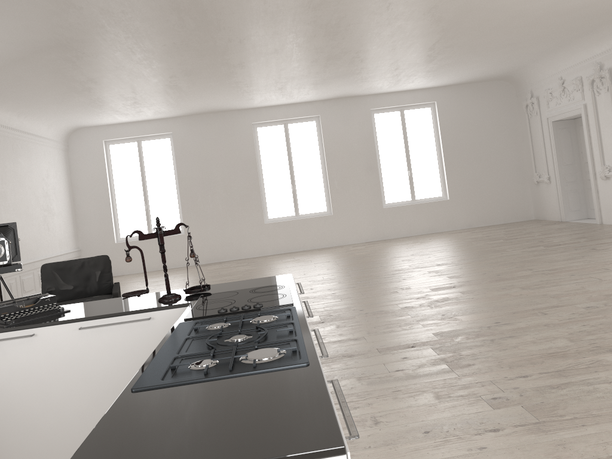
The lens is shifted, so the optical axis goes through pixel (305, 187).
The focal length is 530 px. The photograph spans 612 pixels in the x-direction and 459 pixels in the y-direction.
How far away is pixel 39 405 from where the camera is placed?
2.80 metres

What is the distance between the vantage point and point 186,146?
44.4 feet

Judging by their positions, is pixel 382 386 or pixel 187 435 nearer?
pixel 187 435

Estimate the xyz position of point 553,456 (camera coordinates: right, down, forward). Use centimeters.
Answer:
(118, 128, 252)

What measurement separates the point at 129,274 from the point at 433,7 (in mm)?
9802

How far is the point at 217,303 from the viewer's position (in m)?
2.70

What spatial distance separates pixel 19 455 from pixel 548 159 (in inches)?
508

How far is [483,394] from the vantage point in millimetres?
3331

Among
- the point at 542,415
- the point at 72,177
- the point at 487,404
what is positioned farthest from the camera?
the point at 72,177

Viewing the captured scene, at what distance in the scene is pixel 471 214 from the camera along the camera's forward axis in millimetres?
14019

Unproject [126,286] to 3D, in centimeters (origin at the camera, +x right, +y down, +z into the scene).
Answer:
(-372, 206, 1095)

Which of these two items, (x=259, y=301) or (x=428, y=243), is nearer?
(x=259, y=301)

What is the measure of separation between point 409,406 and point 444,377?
52 centimetres

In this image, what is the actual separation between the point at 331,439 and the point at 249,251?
41.6 feet

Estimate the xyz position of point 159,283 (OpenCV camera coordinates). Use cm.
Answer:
(-299, 196, 1076)

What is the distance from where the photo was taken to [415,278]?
302 inches

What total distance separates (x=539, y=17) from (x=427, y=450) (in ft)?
26.1

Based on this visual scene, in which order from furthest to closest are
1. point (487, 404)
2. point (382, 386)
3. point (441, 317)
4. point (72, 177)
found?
point (72, 177) → point (441, 317) → point (382, 386) → point (487, 404)

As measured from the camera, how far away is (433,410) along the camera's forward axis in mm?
3190

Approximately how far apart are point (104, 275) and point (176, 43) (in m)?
3.41

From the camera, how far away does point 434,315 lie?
5431 mm

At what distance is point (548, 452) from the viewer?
256 centimetres

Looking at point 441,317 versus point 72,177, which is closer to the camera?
point 441,317
